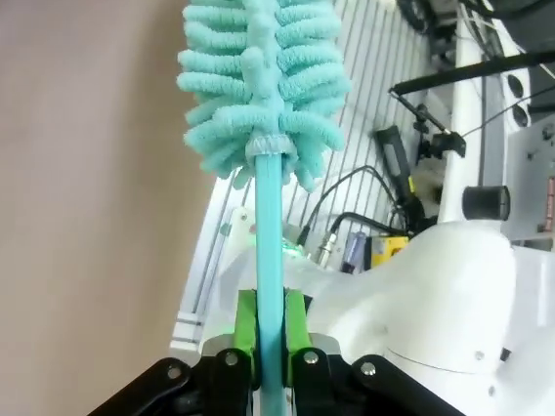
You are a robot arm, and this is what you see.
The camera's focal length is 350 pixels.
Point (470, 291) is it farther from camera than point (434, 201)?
no
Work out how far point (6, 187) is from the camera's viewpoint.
Point (6, 187) lies at roughly 10.3 inches from the camera.
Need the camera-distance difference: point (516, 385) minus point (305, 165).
With point (305, 165) set to zero depth, point (516, 385) sits at 3.6 inches.
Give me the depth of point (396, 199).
The camera is separated from point (396, 199) by 29.8 inches.
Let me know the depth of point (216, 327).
From where the picture was taken, point (216, 327) is about 20.6 inches away.
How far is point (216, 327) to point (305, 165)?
The 3D distance between point (216, 327) and point (305, 165) comes to 17.6 inches.
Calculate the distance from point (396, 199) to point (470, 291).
A string stretched from point (396, 199) to point (470, 291) would measure 20.5 inches.
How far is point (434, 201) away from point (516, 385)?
Taking depth into account, point (434, 201) and point (516, 385) are 22.0 inches apart.
